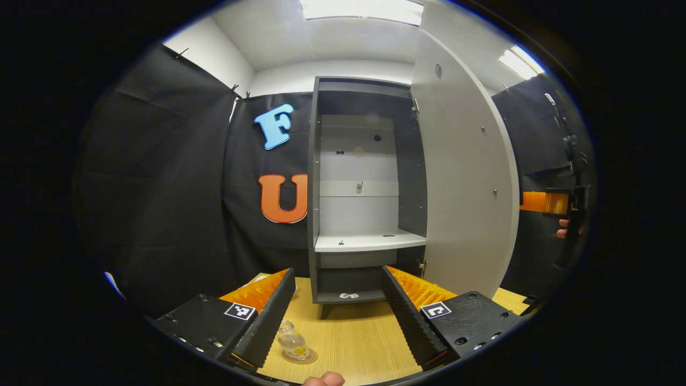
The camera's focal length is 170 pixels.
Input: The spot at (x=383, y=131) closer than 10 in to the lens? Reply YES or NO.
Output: NO
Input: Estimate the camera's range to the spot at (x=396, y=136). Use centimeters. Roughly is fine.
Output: 73 cm
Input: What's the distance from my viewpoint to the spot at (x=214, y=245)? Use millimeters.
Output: 701 mm
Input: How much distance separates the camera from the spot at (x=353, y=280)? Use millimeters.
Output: 559 mm
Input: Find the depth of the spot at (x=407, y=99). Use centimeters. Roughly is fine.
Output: 52 cm
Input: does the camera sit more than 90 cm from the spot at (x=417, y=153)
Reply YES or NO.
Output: NO
